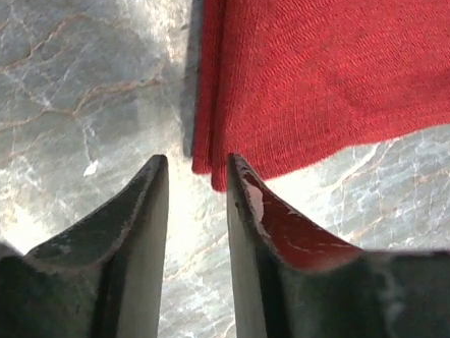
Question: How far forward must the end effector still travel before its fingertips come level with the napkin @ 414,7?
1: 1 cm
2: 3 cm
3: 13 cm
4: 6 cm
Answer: 4: 6 cm

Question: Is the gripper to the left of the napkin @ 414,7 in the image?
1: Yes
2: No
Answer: 1: Yes

